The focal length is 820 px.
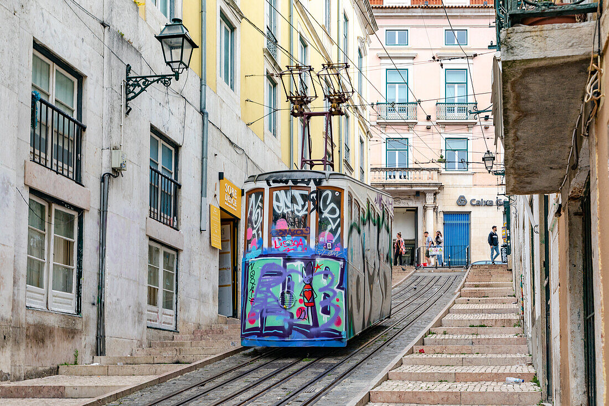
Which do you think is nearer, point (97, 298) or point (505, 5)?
point (505, 5)

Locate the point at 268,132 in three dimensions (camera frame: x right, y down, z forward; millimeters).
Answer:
(-1128, -2187, 25375)

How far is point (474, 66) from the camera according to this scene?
46969mm

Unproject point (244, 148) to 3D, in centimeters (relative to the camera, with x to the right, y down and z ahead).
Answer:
(-165, -152, 2266)

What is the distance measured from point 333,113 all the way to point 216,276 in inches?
313

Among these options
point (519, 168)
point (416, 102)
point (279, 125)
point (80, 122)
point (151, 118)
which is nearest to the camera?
point (519, 168)

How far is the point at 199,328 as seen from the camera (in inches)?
729

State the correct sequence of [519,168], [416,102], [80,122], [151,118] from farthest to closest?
[416,102] > [151,118] > [80,122] > [519,168]

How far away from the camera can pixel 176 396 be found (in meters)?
10.7

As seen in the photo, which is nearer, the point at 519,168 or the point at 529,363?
the point at 519,168

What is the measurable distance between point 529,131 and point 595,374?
1863 millimetres

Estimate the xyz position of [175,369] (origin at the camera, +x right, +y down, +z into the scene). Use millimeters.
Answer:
(-1964, 2524, 12398)

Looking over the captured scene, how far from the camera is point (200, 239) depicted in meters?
18.8

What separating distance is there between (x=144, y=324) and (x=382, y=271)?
235 inches

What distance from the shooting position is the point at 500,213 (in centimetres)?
4503

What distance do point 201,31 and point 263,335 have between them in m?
8.42

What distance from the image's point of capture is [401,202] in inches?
1774

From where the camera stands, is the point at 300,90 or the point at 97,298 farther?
the point at 300,90

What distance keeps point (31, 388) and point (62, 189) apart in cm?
336

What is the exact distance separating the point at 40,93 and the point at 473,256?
3620cm

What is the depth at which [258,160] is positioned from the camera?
79.2 ft

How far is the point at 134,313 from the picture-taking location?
48.3ft

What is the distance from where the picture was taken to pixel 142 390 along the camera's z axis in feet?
36.1
